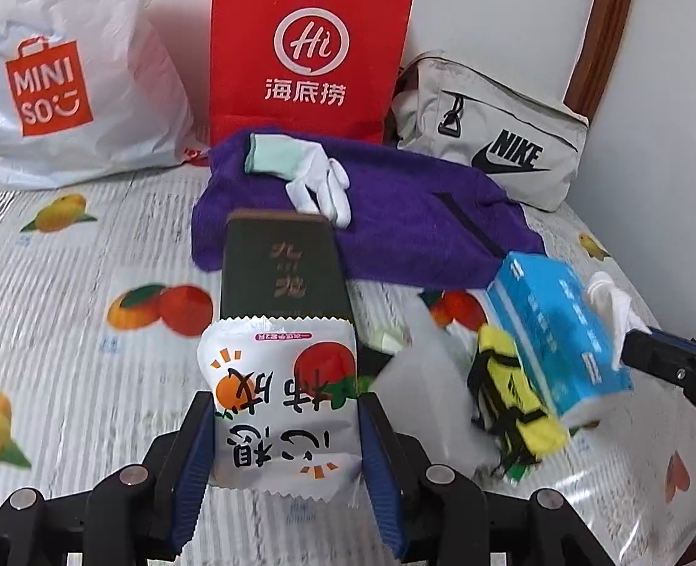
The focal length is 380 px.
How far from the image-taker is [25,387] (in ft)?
0.606

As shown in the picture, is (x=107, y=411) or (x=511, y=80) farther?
(x=511, y=80)

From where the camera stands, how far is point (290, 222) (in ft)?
0.888

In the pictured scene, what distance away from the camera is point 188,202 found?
36.4 cm

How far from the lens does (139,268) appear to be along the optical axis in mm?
285

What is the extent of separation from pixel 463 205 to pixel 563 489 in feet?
1.187

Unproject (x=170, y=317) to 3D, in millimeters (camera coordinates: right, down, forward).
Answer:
(-130, 25, 260)

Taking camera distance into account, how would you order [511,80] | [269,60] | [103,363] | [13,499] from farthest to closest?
[511,80]
[269,60]
[103,363]
[13,499]

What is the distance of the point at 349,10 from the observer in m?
0.353

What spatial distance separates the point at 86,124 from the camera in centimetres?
28.2

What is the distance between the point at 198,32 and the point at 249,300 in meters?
0.433

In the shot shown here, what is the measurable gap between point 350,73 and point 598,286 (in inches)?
14.33

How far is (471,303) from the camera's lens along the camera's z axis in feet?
1.171

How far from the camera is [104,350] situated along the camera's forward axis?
0.739 feet

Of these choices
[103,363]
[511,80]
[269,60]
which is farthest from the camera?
[511,80]

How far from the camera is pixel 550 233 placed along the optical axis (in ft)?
1.696

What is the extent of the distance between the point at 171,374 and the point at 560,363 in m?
0.287

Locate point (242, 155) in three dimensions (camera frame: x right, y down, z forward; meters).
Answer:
(-0.110, -0.139, 0.385)

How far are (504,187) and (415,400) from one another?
444mm

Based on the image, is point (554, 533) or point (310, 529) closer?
point (554, 533)

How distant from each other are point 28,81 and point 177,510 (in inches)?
15.10

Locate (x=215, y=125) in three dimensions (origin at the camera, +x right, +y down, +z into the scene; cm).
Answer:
(-15.7, -19.8, 42.5)

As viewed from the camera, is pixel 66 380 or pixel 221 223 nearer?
pixel 66 380
